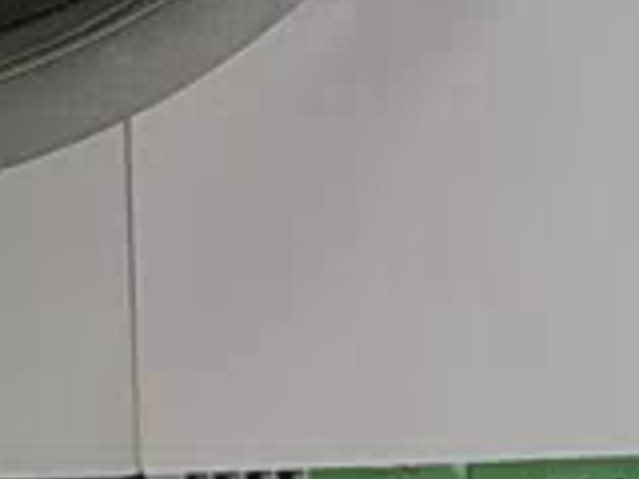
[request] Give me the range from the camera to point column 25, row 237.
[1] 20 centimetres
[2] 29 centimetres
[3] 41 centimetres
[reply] 3
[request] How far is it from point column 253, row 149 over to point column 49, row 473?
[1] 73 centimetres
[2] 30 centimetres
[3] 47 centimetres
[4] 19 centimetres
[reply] 4
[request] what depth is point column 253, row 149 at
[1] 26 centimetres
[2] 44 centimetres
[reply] 2
